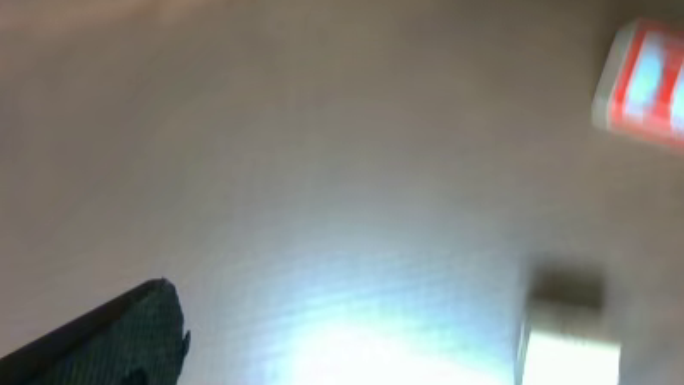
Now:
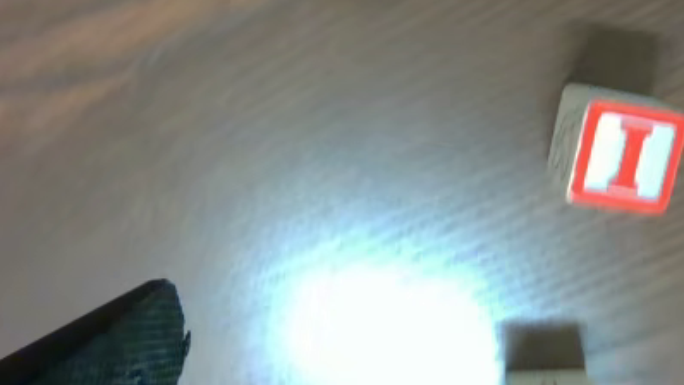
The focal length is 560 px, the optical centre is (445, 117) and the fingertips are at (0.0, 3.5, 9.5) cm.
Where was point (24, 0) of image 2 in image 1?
out of view
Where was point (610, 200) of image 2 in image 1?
[646, 132]
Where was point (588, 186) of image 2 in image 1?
[627, 114]
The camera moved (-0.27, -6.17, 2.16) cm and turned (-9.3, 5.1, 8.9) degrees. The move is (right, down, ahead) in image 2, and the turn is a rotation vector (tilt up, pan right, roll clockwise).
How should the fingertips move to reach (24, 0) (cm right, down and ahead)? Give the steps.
Same point in image 1: out of view, so can't triangulate
Depth ≈ 17.4 cm
Right of the camera = (x - centre x) * depth / focal length = (24 - 445) * 17.4 / 560 = -13.1 cm
Down from the camera = (y - centre y) * depth / focal length = (0 - 117) * 17.4 / 560 = -3.6 cm
From the fingertips = (right, down, depth) - fingertips = (-13.1, -3.6, 17.4) - (0.0, 3.5, 9.5) = (-13.1, -7.1, 7.9) cm
Between the fingers? no
